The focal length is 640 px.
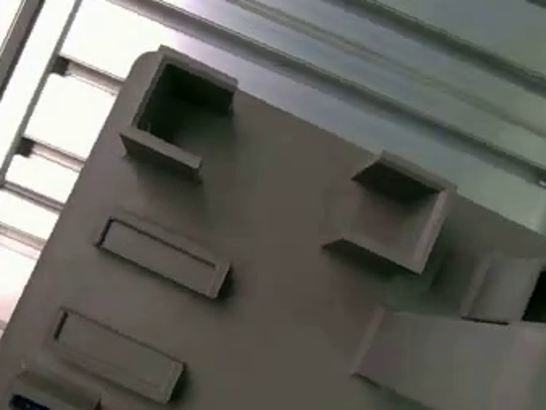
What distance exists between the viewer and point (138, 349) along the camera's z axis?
257 mm

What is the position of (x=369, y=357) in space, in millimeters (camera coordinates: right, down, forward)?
(40, 64, 268)

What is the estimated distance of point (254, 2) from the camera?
11.74 inches

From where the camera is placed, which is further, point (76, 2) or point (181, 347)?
point (76, 2)

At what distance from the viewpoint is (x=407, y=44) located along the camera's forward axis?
30.5 centimetres

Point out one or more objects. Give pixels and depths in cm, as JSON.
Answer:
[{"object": "grey fixture", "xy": [296, 296], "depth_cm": 27.6}]

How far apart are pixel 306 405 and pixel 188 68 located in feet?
0.48

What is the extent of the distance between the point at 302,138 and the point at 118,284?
102mm

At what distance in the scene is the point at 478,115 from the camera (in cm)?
30.6

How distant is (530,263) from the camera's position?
25.6 cm

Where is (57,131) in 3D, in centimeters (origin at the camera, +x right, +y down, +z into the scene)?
(-9.5, -3.2, 27.7)

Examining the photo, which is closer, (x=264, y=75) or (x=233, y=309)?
(x=233, y=309)

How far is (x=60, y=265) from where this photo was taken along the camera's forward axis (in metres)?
0.26

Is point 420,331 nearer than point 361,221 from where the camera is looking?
Yes

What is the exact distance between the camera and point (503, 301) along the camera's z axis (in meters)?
0.26

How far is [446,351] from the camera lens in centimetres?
19.0

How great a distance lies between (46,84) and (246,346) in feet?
0.48

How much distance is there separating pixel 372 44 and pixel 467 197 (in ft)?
0.27
